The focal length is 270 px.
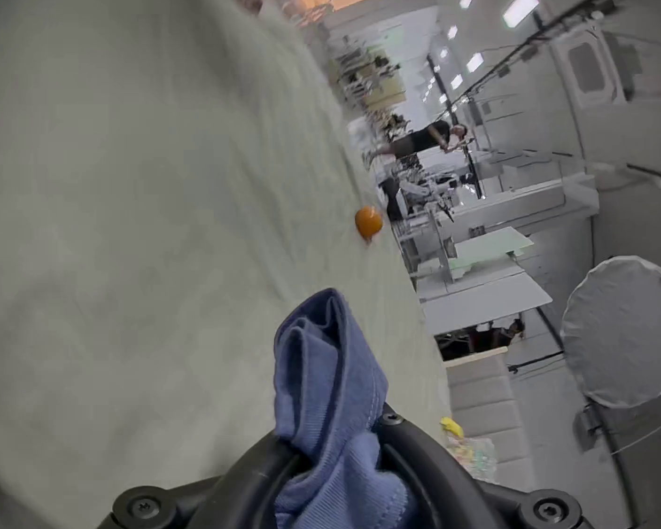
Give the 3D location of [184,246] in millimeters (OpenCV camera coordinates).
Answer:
(-132, -18, 220)

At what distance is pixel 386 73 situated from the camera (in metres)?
5.800

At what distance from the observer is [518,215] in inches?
207.53

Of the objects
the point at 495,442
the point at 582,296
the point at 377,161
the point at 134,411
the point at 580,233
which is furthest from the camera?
the point at 580,233

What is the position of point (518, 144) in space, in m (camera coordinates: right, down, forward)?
(5.633, -3.811, 6.341)

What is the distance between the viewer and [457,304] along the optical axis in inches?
127.40

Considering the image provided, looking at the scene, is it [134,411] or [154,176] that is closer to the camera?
[134,411]

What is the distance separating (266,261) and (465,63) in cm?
856.6

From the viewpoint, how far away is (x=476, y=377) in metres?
1.159

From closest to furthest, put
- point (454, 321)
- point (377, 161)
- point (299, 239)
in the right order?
point (299, 239), point (454, 321), point (377, 161)

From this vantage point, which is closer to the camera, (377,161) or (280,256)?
(280,256)

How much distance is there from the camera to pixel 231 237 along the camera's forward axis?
0.282m

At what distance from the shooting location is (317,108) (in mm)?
754

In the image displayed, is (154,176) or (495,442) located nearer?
(154,176)

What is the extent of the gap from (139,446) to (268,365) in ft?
0.534

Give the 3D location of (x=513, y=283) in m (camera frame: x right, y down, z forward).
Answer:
(2.514, 0.215, 3.112)

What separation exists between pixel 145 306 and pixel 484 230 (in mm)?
6664

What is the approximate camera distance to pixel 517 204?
5.195 m

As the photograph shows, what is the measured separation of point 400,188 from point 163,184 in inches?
165.15

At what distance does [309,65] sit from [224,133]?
81.6 centimetres

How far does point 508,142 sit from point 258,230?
898.6cm

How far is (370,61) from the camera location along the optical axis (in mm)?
5094

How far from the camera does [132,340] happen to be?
0.151 meters
